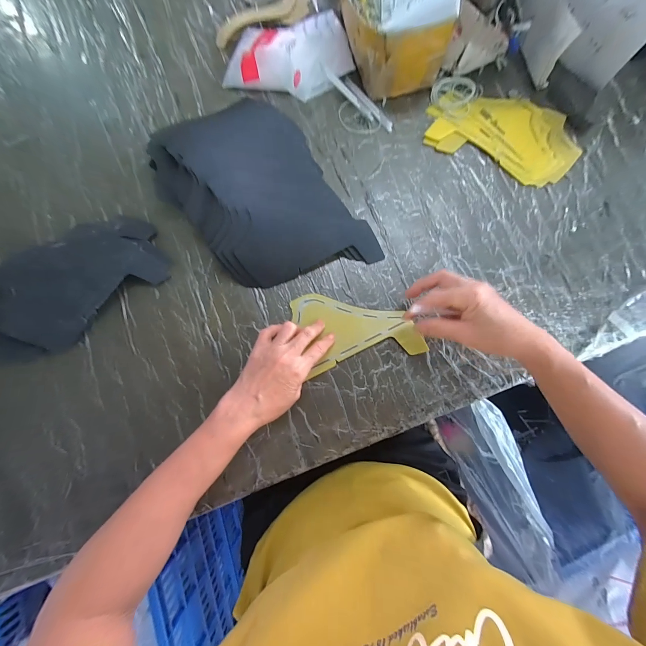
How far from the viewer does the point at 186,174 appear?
0.357 m

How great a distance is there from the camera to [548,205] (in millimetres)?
397

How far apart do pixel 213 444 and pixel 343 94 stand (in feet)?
1.709

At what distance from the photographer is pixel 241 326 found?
1.248 ft

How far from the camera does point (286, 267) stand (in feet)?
1.261

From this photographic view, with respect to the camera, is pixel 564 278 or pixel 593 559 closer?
pixel 564 278

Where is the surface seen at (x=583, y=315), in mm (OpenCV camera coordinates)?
(351, -10, 368)

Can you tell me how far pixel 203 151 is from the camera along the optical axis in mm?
365

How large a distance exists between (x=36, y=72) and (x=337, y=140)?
50.0cm

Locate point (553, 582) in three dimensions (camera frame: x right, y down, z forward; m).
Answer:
(0.396, 0.446, 0.470)

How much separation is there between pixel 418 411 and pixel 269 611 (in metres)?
0.246

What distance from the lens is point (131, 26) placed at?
44.9 cm

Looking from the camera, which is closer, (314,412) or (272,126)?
(314,412)

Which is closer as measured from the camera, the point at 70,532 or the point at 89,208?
the point at 70,532

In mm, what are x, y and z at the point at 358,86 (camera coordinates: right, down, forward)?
(56, -377, 436)

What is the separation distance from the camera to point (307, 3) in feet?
1.493

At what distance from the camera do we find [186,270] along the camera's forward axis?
0.392 m

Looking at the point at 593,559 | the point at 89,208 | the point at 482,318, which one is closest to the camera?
the point at 482,318

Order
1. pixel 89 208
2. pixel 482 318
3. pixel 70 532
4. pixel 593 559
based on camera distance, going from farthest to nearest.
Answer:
pixel 593 559
pixel 89 208
pixel 70 532
pixel 482 318

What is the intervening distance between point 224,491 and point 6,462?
280mm

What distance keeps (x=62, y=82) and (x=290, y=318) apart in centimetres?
53.3

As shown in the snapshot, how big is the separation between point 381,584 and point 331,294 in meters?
0.306

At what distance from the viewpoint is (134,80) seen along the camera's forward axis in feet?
1.435
